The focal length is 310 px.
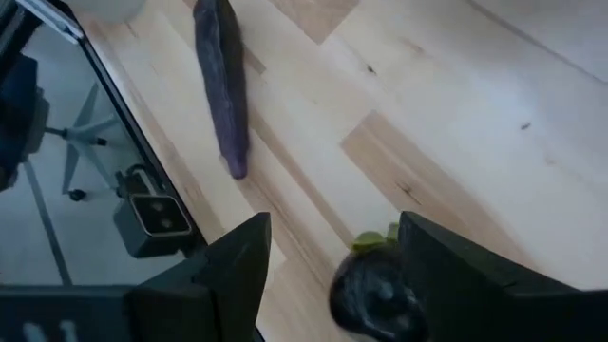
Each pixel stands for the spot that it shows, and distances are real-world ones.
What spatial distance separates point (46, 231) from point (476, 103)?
266.9 centimetres

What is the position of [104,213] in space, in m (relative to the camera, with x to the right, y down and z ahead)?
(-1.216, 0.249, 1.816)

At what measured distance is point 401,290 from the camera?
158 mm

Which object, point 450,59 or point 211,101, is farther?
point 211,101

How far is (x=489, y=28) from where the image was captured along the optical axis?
0.201m

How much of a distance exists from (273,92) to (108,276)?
6.396 ft

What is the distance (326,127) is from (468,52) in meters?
0.110

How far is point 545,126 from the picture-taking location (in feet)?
0.594

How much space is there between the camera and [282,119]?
25.8 cm

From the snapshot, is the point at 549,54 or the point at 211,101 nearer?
the point at 549,54

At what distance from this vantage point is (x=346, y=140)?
233 mm

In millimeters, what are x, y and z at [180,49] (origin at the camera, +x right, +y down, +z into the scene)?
(-136, -128, 324)

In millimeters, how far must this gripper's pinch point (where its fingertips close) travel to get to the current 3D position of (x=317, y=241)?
127

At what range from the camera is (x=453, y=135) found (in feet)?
0.661

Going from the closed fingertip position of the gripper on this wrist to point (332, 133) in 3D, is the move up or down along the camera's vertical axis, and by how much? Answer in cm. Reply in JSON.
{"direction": "up", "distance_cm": 4.8}

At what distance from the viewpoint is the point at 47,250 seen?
2010mm

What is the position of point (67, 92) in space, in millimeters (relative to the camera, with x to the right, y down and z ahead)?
(-1591, -519, 2013)

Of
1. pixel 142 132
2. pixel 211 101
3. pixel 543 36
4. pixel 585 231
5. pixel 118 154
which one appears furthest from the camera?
pixel 118 154

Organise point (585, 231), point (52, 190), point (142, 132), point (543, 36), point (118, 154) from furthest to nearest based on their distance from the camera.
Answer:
point (52, 190)
point (118, 154)
point (142, 132)
point (543, 36)
point (585, 231)

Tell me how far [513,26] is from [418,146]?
9.6cm

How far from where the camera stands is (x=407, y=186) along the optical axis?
21.0 centimetres

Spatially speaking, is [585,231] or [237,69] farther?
[237,69]

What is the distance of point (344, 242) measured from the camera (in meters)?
0.223

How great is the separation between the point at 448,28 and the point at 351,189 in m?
0.131

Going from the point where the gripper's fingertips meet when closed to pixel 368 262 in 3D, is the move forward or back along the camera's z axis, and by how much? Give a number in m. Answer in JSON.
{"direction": "forward", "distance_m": 0.058}

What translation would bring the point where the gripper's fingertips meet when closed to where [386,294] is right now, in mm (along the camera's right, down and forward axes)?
(29, 45, 49)

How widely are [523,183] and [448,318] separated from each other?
5.72 inches
